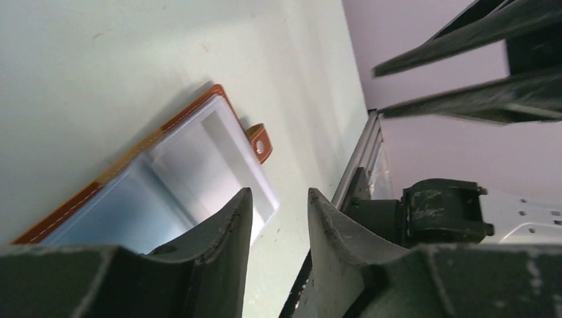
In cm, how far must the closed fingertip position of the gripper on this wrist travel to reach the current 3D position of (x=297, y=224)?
13.1

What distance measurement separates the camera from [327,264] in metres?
0.080

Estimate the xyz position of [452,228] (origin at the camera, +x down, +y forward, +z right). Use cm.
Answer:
(7.1, 29.6, 17.8)

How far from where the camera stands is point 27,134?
10.2cm

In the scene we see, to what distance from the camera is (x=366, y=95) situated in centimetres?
61.4

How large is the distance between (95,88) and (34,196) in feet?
0.164

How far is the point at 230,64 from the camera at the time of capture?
0.675 ft

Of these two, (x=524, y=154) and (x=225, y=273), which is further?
(x=524, y=154)

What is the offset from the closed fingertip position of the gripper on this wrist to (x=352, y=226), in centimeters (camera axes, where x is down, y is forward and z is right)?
(0.4, -5.6, 2.5)

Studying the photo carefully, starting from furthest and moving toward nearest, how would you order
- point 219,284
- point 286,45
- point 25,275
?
point 286,45, point 219,284, point 25,275

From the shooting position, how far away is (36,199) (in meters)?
0.102

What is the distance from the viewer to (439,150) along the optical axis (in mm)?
611

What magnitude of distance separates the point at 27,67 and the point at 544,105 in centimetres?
18.5

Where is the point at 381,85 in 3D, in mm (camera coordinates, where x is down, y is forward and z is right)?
(-156, 592, 206)

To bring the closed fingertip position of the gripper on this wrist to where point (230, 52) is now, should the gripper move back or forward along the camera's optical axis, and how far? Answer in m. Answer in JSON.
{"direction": "forward", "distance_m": 0.056}

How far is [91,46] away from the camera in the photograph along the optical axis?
0.123 m

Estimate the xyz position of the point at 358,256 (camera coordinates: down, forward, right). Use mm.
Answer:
(21, 62, 17)

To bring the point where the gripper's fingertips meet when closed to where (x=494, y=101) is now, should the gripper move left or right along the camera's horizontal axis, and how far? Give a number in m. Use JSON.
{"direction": "right", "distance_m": 0.077}

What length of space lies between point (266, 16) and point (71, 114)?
0.629ft

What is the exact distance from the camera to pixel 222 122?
18.1 cm

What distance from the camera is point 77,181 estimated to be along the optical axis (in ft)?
0.376

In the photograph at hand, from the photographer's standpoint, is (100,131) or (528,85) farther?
(100,131)

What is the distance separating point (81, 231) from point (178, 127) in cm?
6.8

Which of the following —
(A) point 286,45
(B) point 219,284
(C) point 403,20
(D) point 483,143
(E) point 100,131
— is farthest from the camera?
(D) point 483,143

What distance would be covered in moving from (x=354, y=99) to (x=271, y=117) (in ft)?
0.915

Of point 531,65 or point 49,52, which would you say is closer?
point 49,52

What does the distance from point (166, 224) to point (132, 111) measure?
57 mm
